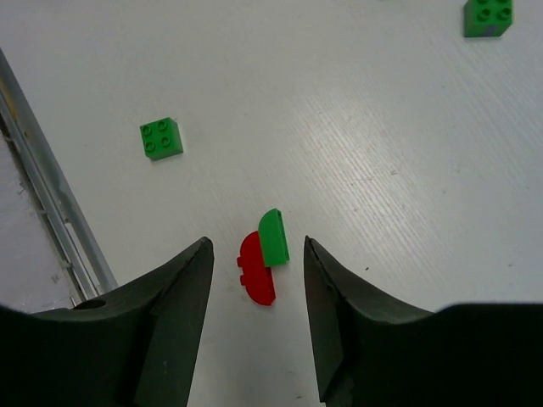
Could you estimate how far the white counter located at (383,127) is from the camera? 31 cm.
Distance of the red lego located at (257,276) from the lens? 28 cm.
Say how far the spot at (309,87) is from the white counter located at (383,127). 8 cm.
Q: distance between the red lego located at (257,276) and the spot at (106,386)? 22 cm.
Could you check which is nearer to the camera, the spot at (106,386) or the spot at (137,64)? The spot at (106,386).
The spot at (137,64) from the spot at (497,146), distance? 36 cm.
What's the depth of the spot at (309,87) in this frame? 32 cm.
